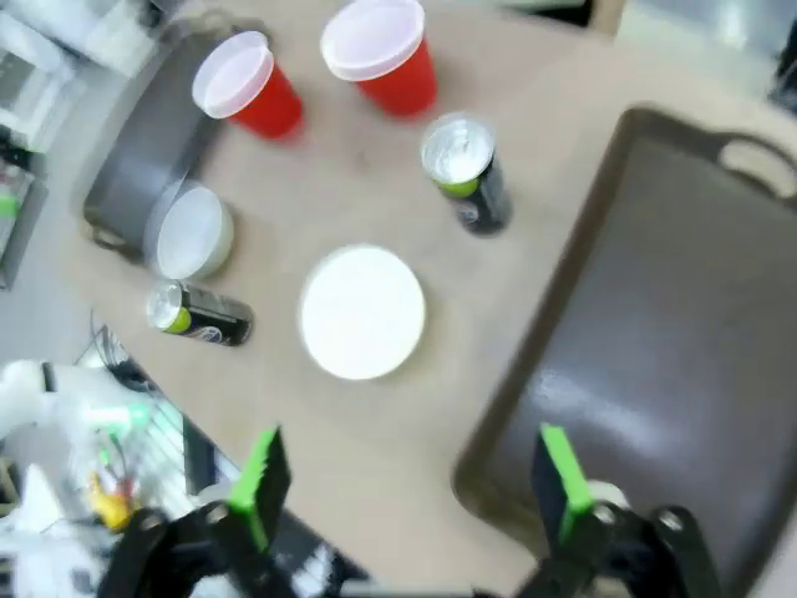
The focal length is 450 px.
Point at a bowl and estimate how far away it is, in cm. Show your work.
Position in the image: (363, 313)
Edges: (362, 244), (362, 379)
Size in pixels = 379 - 244 = 135 px
Real size ≈ 11.5 cm
Depth = focal length * real size / size in pixels = 450 * 11.5 / 135 = 38.3 cm
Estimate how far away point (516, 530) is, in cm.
32.6
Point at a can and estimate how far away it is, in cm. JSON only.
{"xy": [463, 172], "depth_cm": 29.4}
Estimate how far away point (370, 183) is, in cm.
45.2
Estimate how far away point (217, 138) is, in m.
0.545
